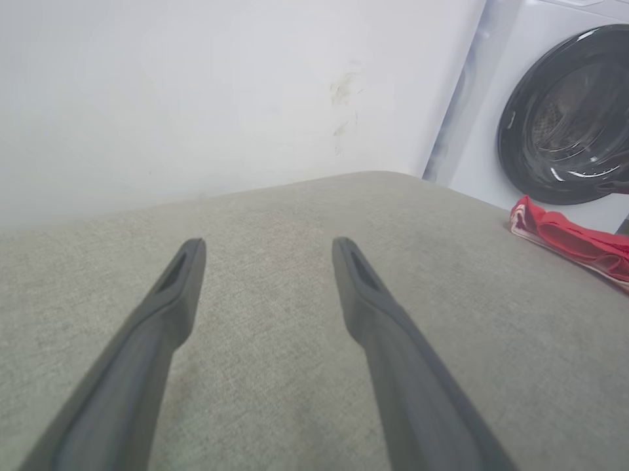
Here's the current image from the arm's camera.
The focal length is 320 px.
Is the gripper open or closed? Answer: It is open.
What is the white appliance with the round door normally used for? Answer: It is normally used for washing clothes and other laundry.
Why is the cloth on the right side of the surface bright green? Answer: The cloth on the right isn't green; it is red with some white at its edge.
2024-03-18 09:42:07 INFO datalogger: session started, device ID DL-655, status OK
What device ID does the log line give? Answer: DL-655
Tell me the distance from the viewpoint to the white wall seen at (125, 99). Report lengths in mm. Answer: 400 mm
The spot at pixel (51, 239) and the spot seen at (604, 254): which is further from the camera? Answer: the spot seen at (604, 254)
